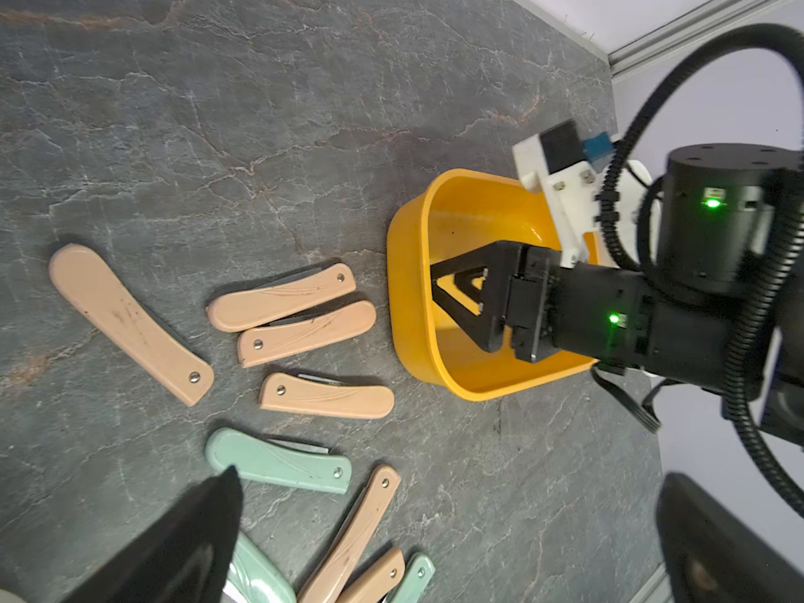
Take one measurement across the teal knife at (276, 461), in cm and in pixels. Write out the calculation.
Physical size ≈ 9.7 cm
Opposite edges: (205, 447), (350, 477)
Size in the image = √((350 − 205)² + (477 − 447)²) = 148 px
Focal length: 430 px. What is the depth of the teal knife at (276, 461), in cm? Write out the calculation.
Depth = focal length × physical size / size in the image = 430 × 9.7 / 148 = 28.2 cm
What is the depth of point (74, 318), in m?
0.219
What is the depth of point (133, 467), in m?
0.226
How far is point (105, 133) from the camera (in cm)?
23.8
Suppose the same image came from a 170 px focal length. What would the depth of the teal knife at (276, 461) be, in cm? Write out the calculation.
Depth = focal length × physical size / size in the image = 170 × 9.7 / 148 = 11.1 cm
